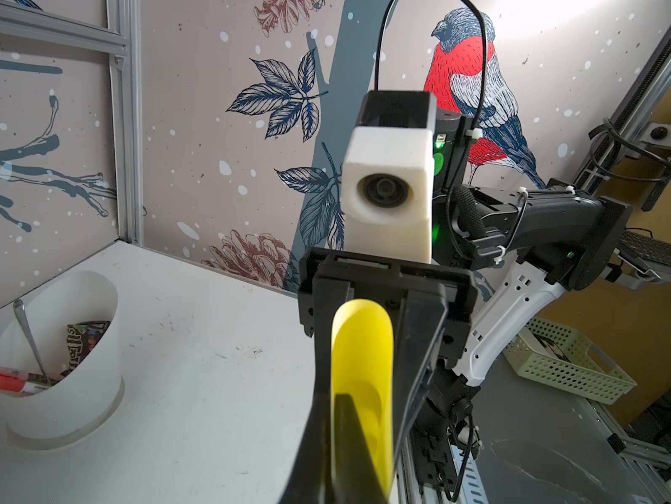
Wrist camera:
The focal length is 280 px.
Estimate the true distance between the white tub at (61,361) and pixel (435,421).
Options: 0.332 metres | 0.568 metres

0.568 metres

Estimate the true distance between pixel (234,428) and pixel (23,476).
Options: 0.231 metres | 0.122 metres | 0.832 metres | 0.439 metres

0.231 metres

Estimate the true distance between pixel (135,51) and pixel (583,318).
Options: 1.355 metres | 0.615 metres | 0.913 metres

1.355 metres

